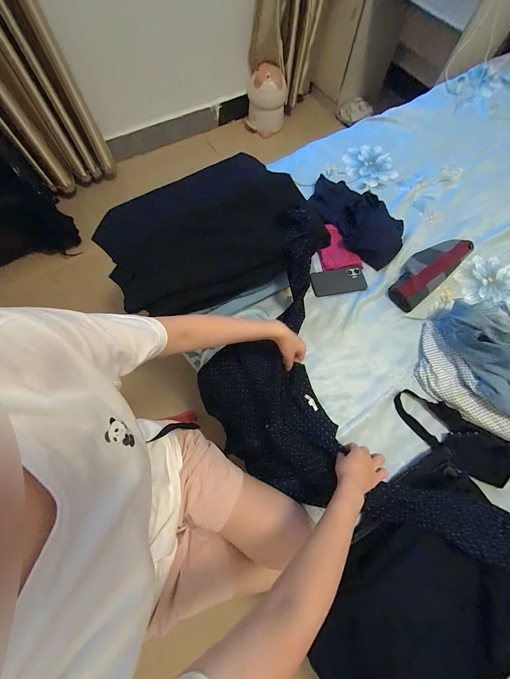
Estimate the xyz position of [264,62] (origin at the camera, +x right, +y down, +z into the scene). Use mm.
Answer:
(58, -1617, 1501)

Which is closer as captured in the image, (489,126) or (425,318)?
(425,318)

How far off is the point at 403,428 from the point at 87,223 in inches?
73.41

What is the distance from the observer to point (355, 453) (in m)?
0.515

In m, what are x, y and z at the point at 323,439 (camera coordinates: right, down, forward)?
(0.150, 0.218, 0.562)

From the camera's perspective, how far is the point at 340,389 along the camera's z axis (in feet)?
2.131

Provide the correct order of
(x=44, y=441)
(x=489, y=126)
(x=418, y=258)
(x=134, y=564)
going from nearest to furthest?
(x=44, y=441)
(x=134, y=564)
(x=418, y=258)
(x=489, y=126)

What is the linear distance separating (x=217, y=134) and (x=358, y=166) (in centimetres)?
123.2

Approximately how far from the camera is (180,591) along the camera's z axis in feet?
1.527

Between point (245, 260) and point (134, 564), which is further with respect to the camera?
point (245, 260)

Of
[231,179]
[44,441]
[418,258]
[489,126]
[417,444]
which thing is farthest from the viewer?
[489,126]

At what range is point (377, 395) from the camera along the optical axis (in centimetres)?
64.9

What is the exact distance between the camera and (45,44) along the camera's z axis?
34.33 inches

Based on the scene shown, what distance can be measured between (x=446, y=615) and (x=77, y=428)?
67.4 centimetres

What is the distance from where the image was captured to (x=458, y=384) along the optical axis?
64.7 centimetres

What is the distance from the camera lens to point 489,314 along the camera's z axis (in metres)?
0.602

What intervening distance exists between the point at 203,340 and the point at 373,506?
46.2cm

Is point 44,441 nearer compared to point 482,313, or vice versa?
point 44,441

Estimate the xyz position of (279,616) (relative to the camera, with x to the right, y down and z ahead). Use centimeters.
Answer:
(2.7, 30.7, 28.6)

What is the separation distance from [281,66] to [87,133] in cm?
121.6

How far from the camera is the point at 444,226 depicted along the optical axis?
85.4 centimetres

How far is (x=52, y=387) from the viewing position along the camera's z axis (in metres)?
0.235

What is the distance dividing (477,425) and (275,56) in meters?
2.084
